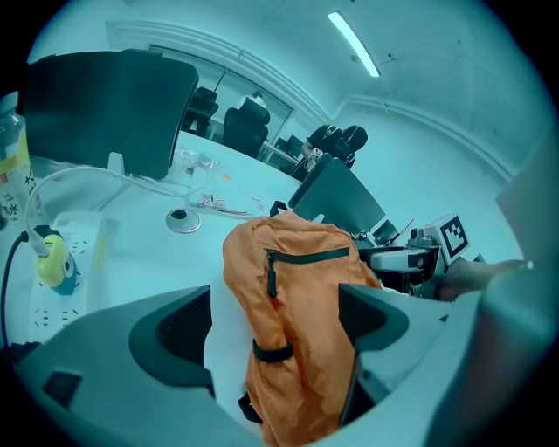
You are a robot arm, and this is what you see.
Looking from the camera, how much further away is the spot at pixel (x=170, y=250) than the spot at pixel (x=248, y=288)? approximately 5.4 cm
Estimate the distance that separates the spot at pixel (x=344, y=131) and the spot at pixel (x=343, y=134). approximately 2.9 cm
How far away does the spot at pixel (x=343, y=134) sit from the point where this was shot? approximately 75.0 cm
The spot at pixel (x=240, y=307) or the spot at pixel (x=206, y=145): which one is farther away from the camera? the spot at pixel (x=206, y=145)
How far is the spot at pixel (x=240, y=307) away from the spot at pixel (x=170, y=250)? approximately 13.8 cm
Farther one, the spot at pixel (x=344, y=131) or the spot at pixel (x=295, y=229)? the spot at pixel (x=344, y=131)
